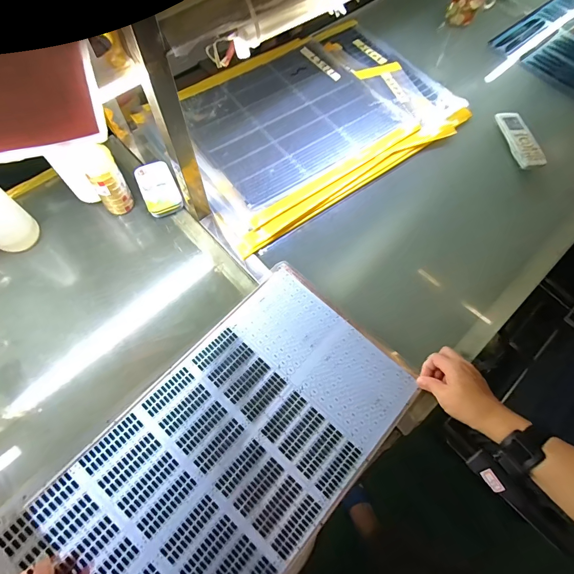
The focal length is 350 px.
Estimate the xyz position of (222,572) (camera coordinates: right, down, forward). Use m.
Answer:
(-0.077, 0.341, 0.414)

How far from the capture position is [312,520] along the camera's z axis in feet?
1.48

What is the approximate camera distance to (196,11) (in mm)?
399

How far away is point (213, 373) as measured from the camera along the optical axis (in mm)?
507

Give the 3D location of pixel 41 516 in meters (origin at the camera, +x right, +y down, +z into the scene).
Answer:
(-0.250, 0.233, 0.352)

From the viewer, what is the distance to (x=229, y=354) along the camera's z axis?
52.6 centimetres

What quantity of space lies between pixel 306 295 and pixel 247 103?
44.9cm

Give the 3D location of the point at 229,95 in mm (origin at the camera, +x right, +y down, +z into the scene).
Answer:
(-125, -419, 757)

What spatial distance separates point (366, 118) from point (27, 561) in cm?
84.6

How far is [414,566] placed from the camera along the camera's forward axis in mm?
804

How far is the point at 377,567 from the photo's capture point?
2.755 feet

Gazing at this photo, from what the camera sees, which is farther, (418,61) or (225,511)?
(418,61)

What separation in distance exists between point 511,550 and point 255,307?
0.75 meters

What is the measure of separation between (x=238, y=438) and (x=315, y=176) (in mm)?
477

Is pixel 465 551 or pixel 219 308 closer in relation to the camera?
pixel 219 308

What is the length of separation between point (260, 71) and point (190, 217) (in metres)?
0.39

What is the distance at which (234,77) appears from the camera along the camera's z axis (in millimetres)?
782

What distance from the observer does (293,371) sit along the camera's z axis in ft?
1.73

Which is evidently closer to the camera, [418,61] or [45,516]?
[45,516]

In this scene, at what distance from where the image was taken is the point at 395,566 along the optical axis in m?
0.82

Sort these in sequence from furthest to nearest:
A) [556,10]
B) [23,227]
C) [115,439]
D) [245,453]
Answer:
[556,10], [23,227], [245,453], [115,439]

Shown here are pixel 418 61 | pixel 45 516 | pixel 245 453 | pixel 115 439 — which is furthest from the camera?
pixel 418 61

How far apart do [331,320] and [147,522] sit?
1.165 feet
